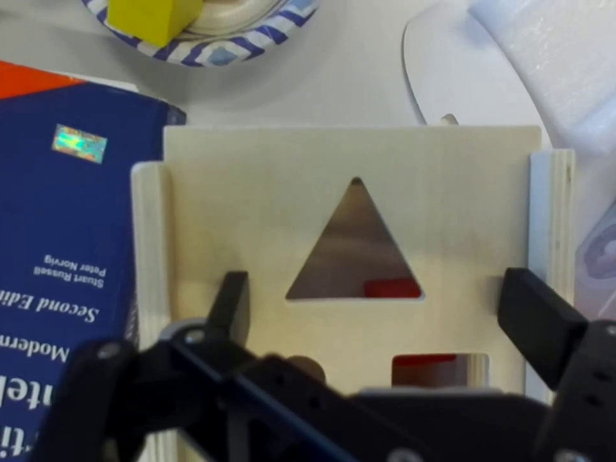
Point [521, 403] is at a depth of 3.8 in.
The distance from the camera to point [416, 120] minus the distance to point [248, 255] comes out to 5.4 in.
When point [316, 31] and point [80, 145] are compared by distance to the camera, the closer is point [80, 145].
Between point [316, 31] and point [248, 255], the distance is 7.1 in.
The depth of point [595, 240] is 11.7 in.
The photo places point [564, 38] at a depth of 11.2 in.
